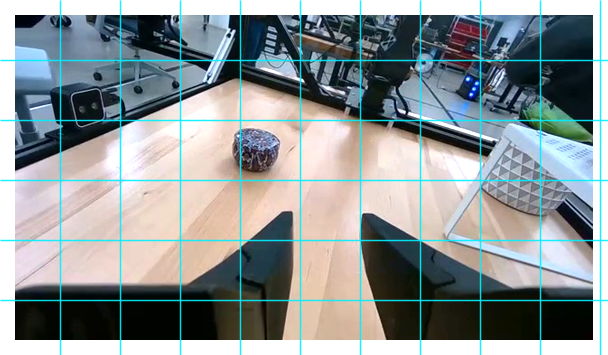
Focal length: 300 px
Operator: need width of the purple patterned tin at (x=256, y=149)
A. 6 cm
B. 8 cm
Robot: A
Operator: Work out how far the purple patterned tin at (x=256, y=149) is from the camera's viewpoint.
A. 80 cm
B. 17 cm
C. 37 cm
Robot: C
